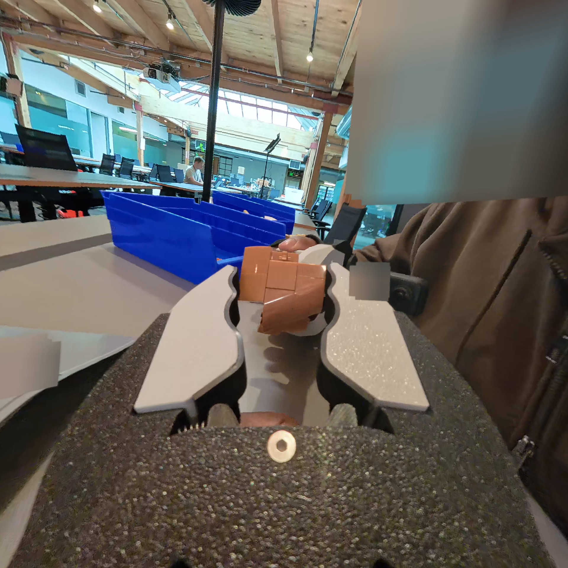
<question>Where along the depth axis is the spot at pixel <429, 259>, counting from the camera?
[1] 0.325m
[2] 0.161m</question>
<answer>1</answer>
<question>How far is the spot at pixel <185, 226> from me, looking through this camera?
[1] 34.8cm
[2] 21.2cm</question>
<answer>1</answer>
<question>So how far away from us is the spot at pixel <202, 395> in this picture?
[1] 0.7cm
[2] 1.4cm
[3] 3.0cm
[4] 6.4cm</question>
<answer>4</answer>
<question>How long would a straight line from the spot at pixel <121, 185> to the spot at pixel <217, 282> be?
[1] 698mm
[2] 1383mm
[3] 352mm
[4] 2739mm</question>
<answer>4</answer>
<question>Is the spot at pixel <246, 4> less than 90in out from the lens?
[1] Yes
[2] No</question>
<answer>1</answer>
